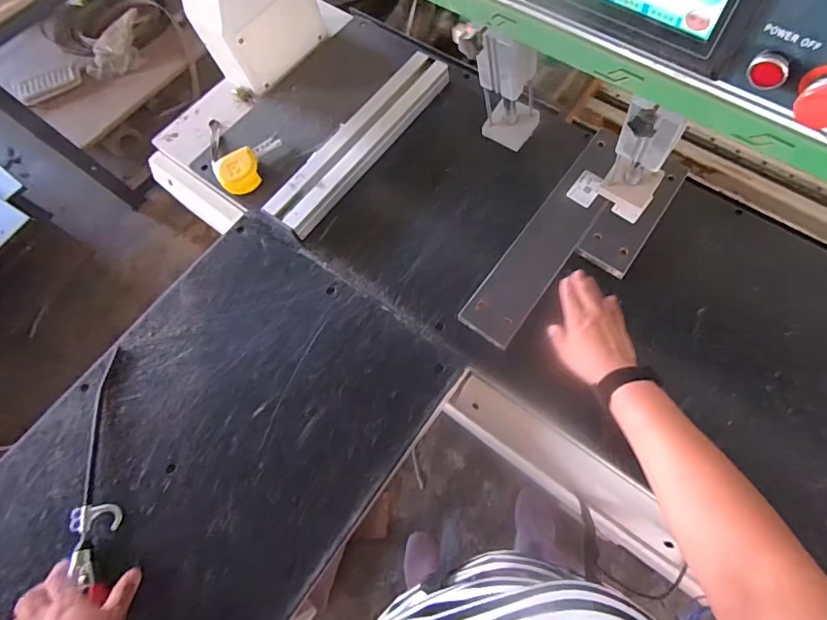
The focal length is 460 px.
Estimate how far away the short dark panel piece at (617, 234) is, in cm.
72.6
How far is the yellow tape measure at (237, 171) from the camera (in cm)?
78.3
